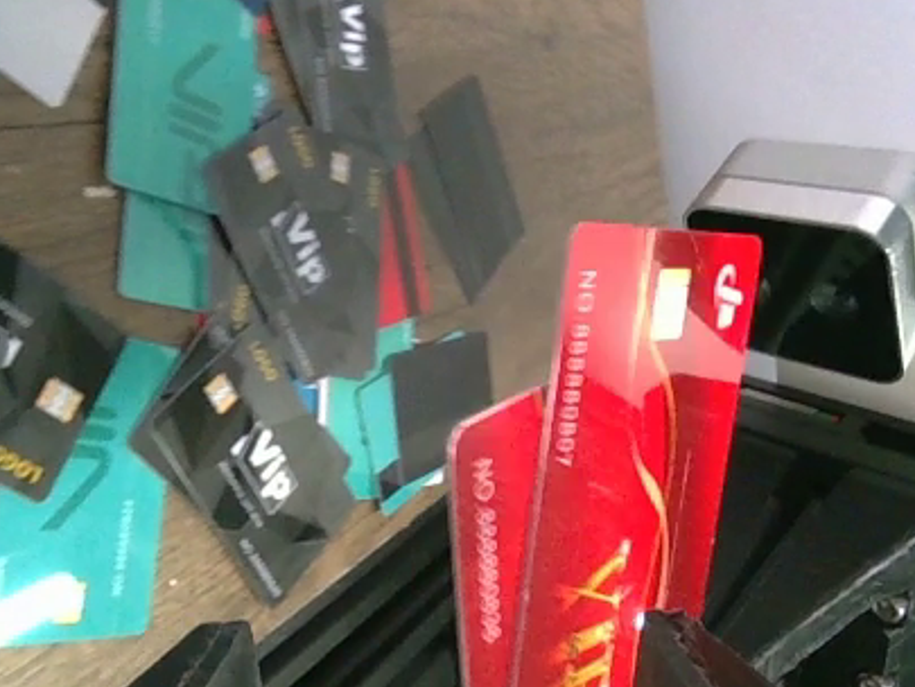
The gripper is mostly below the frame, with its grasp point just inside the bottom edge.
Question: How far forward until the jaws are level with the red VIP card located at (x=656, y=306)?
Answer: 5.0 centimetres

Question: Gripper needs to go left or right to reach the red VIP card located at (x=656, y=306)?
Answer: right

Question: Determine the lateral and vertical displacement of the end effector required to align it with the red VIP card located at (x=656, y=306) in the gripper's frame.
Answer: right by 3.1 centimetres, then up by 2.2 centimetres

